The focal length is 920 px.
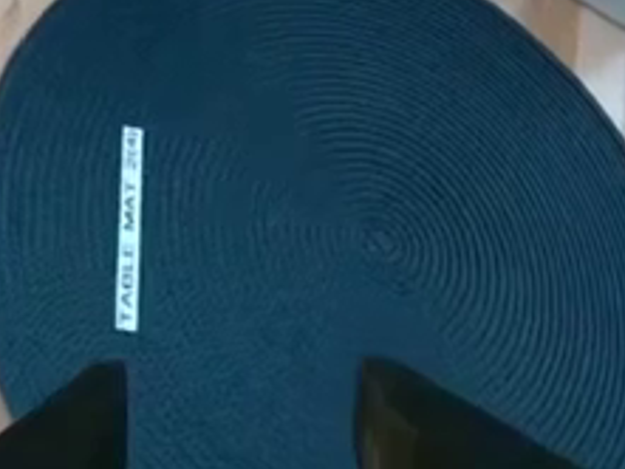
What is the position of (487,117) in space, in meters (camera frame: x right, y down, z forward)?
(0.092, -0.064, 0.519)

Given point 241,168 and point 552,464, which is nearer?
point 552,464

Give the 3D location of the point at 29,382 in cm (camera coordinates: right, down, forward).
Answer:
(-11.0, 5.8, 34.4)

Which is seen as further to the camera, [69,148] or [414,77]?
[414,77]

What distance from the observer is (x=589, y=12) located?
1.971 feet

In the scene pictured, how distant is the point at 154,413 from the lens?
36.3cm

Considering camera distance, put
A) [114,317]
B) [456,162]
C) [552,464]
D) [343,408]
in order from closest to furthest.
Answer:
1. [552,464]
2. [114,317]
3. [343,408]
4. [456,162]

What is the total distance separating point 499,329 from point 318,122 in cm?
13.3

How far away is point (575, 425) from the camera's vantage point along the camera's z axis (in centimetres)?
45.8

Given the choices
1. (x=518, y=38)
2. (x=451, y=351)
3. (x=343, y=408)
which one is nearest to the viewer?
(x=343, y=408)

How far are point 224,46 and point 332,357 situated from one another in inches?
6.44

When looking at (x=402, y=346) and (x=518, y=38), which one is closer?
(x=402, y=346)

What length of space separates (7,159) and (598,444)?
12.04 inches

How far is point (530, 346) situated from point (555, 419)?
0.036 meters

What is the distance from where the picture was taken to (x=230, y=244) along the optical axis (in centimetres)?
41.1

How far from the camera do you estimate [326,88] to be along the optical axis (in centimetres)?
47.6

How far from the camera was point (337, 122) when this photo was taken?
1.540ft

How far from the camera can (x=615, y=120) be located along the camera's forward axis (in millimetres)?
568

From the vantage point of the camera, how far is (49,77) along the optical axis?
0.404 metres

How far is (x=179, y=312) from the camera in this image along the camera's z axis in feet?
1.268

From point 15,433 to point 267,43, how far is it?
0.406 metres

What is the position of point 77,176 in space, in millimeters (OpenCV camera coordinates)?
(-103, -25, 390)

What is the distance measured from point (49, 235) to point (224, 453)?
0.379ft
